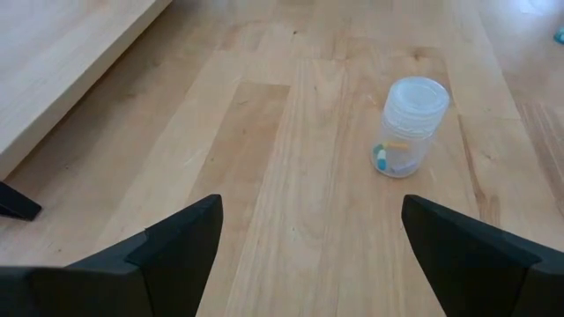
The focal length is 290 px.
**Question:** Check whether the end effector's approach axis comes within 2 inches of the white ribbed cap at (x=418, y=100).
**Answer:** No

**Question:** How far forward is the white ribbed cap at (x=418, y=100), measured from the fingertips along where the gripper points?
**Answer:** 0.060 meters

